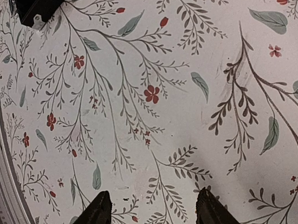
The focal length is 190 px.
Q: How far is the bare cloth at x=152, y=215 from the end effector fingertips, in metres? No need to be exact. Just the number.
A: 0.07
